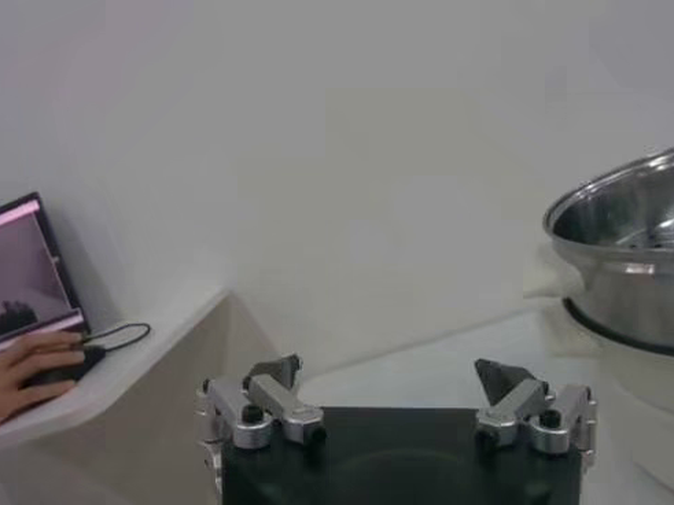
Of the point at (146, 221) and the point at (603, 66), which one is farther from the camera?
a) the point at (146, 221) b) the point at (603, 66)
a
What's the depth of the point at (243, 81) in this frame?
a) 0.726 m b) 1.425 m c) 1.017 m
a
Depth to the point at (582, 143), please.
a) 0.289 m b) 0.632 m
b
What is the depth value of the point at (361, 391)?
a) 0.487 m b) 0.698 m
b
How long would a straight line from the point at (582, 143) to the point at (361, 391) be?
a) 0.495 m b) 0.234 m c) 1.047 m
a
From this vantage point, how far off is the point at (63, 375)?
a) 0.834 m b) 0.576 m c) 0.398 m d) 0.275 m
b
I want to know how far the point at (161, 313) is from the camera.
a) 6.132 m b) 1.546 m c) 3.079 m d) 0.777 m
d
